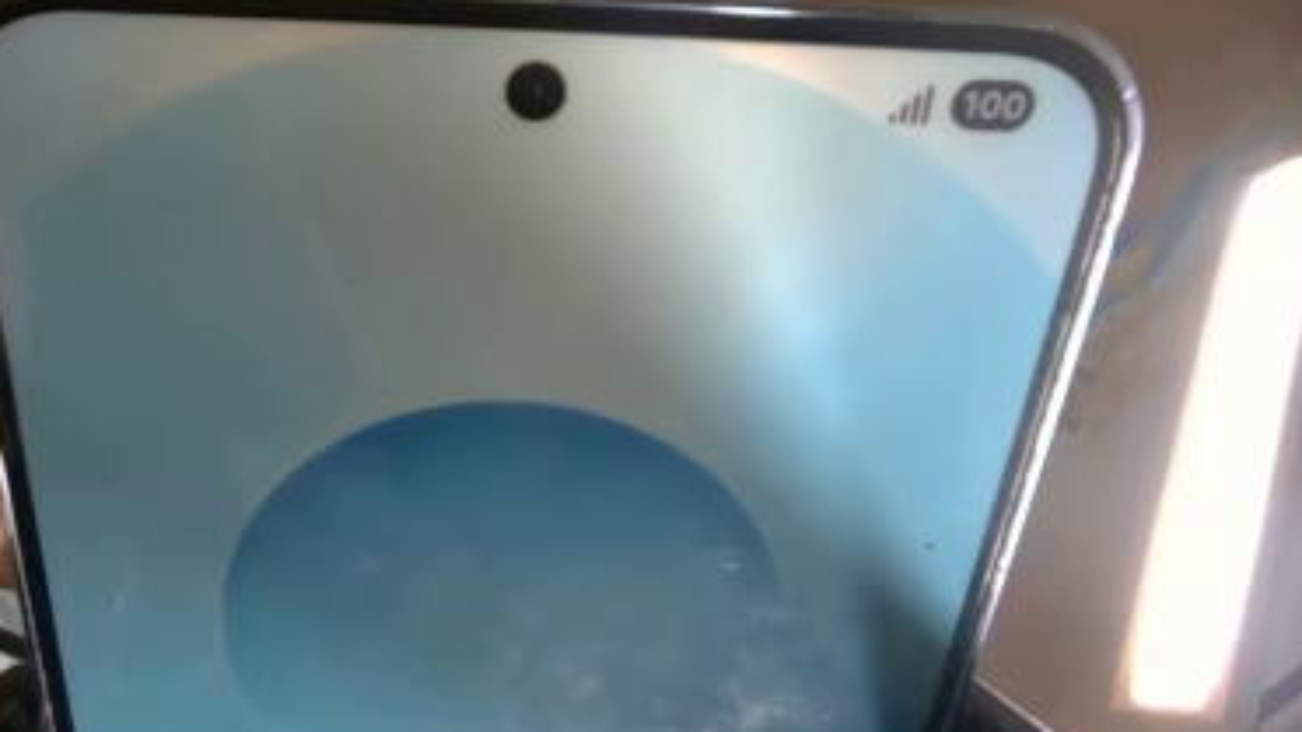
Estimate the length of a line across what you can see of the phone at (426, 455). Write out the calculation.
Physical size: about 7.3 cm
Endpoints: (1, 455), (1041, 455)
Apparent size = 1041 - 1 = 1040 px
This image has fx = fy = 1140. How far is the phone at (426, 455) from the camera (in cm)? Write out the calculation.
Distance = focal length * physical size / apparent size = 1140 * 7.3 / 1040 = 8.0 cm
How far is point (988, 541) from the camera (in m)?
0.082
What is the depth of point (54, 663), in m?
0.088
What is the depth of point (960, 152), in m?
0.070
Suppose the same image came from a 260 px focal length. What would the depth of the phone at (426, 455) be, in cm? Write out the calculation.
Distance = focal length * physical size / apparent size = 260 * 7.3 / 1040 = 1.8 cm
